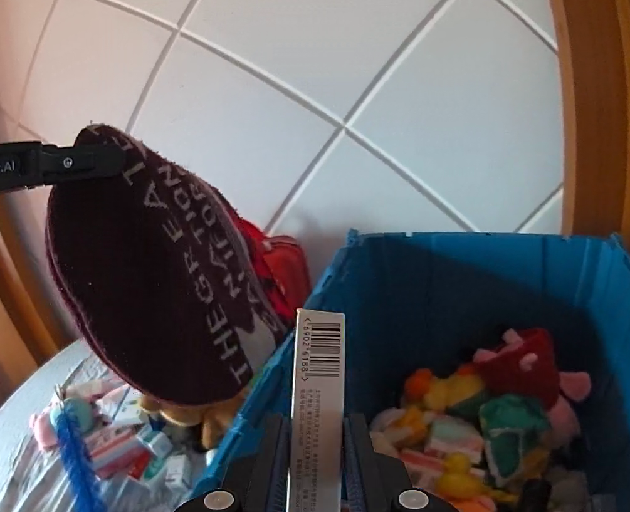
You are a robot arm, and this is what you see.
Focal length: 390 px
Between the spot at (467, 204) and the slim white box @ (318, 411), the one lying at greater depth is the spot at (467, 204).
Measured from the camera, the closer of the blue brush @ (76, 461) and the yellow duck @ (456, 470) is the yellow duck.
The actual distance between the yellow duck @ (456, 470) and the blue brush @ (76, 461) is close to 63.4 centimetres.
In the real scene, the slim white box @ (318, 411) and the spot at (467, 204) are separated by 70.5 centimetres, point to point.
